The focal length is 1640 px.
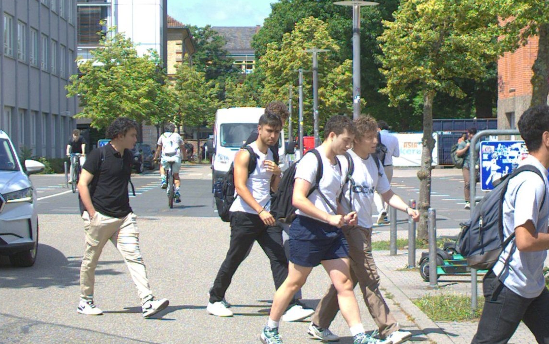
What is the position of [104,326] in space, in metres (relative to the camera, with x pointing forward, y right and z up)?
(14.02, -1.45, -1.31)

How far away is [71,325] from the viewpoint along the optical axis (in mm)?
13903

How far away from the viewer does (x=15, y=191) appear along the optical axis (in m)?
18.6

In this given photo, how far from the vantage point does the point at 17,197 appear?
61.0ft

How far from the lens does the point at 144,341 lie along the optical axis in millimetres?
12830

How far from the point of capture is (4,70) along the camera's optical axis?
7223cm

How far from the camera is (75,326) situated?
45.7ft

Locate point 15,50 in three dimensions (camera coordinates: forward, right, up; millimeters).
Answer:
(73981, -11684, 5459)

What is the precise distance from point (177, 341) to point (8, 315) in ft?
7.62

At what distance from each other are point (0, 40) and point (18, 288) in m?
56.2

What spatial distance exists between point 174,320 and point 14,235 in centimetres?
444

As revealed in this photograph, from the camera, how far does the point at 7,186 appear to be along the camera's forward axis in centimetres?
1867

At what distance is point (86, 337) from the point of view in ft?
43.3

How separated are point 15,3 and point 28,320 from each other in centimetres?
6045

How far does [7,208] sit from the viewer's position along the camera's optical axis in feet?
60.5

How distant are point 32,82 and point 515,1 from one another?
65.8m

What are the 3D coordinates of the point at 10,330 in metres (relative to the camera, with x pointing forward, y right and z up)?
(13.42, -2.16, -1.29)
